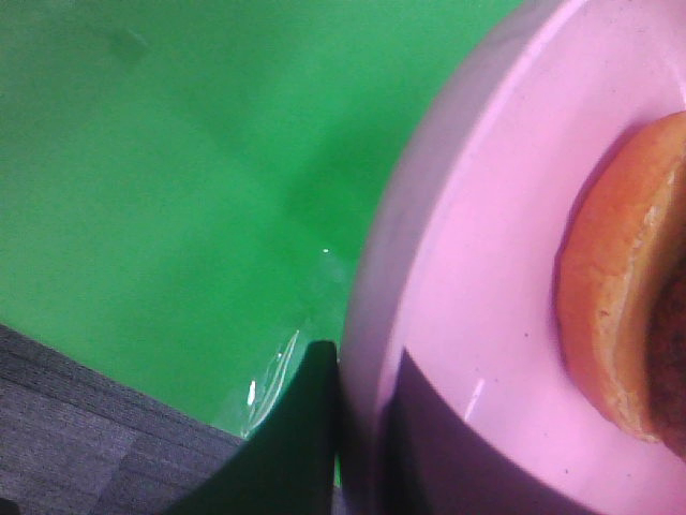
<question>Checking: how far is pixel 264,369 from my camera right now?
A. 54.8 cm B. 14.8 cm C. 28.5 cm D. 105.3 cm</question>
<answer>C.</answer>
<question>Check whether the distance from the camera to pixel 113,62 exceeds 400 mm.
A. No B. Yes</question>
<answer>A.</answer>
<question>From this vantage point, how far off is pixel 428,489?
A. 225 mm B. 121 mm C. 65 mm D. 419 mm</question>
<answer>C.</answer>
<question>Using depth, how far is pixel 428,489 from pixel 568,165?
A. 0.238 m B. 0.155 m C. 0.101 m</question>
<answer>C.</answer>
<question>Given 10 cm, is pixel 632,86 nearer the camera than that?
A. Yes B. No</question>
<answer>B.</answer>
